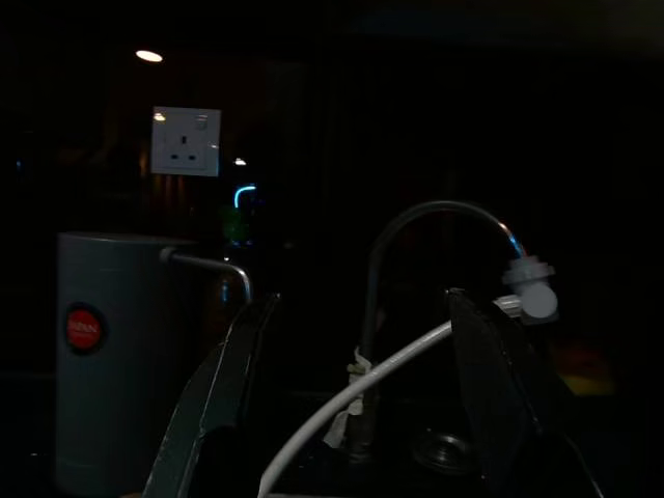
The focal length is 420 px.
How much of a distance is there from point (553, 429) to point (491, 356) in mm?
19

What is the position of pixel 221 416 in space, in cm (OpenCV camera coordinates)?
(-1.8, 2.9, 6.7)

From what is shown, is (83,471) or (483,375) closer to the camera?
(483,375)

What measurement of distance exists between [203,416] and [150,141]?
506mm

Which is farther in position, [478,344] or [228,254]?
[228,254]

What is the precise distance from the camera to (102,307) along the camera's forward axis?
364mm

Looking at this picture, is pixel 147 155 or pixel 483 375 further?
pixel 147 155

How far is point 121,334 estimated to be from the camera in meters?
0.369

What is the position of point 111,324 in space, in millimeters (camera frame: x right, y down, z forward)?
(-198, 76, 366)

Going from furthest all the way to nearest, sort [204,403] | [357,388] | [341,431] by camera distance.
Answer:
[341,431]
[357,388]
[204,403]

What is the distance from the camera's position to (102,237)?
1.240ft

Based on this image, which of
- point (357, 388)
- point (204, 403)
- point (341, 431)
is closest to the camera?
point (204, 403)

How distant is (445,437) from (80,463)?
0.388 m

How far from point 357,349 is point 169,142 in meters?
0.333

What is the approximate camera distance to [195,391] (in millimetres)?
72

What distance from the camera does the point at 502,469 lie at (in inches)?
2.92

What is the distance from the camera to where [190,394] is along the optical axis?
0.072 m

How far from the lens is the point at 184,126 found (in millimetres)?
507

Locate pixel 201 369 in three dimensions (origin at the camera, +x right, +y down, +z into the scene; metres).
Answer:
(-0.025, 0.024, 0.077)

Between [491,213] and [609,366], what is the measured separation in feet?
0.747

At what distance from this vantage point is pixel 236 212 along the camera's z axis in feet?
1.572

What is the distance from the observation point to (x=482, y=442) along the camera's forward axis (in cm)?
8.2

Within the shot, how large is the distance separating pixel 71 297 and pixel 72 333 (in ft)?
0.105
